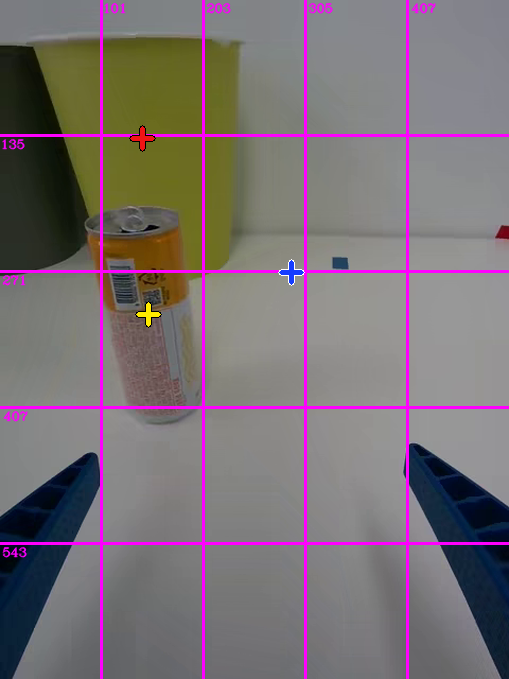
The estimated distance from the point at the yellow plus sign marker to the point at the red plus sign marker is 23 cm.
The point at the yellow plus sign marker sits 23 cm from the camera.
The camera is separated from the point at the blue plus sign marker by 50 cm.
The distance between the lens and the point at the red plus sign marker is 38 cm.
